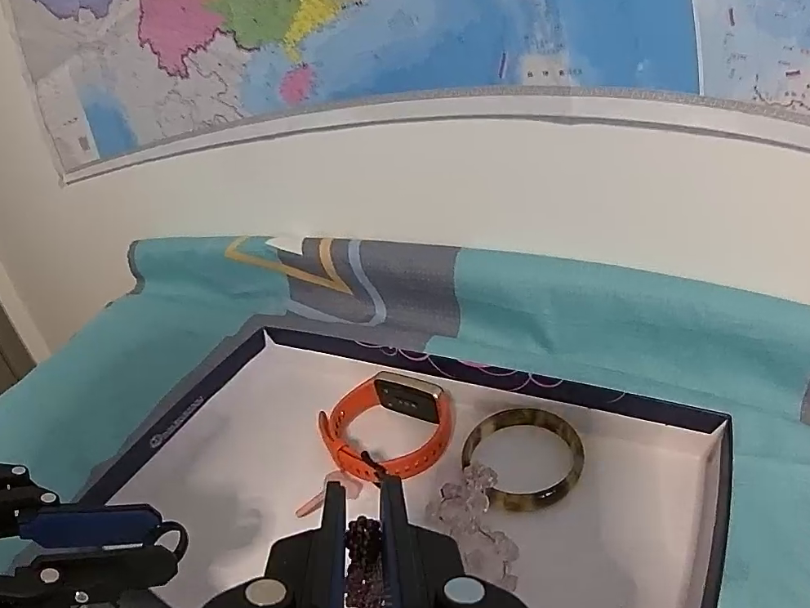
Question: teleop here, will the orange watch fit between the pads at 2.9 cm open?
Answer: No.

Question: Give me the range from the camera to the orange watch. Give it in centimeters.
Answer: 27.3 cm.

